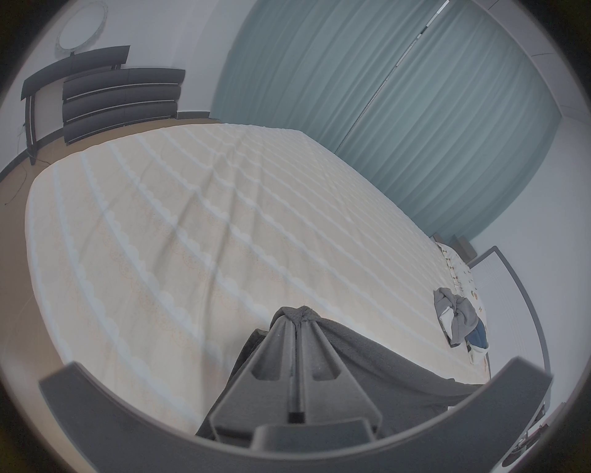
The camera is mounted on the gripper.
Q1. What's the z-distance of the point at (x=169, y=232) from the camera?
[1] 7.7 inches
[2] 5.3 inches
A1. 1

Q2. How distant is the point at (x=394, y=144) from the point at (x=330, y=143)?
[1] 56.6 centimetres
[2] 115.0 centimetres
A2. 1

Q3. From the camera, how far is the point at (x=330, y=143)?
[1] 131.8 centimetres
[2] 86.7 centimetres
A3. 1

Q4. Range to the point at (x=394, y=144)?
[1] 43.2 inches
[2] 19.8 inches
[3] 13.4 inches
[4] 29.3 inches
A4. 1

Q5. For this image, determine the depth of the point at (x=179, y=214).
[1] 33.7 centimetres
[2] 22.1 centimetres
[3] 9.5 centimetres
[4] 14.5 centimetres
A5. 2

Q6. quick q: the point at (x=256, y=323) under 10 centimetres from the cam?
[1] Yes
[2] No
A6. 2

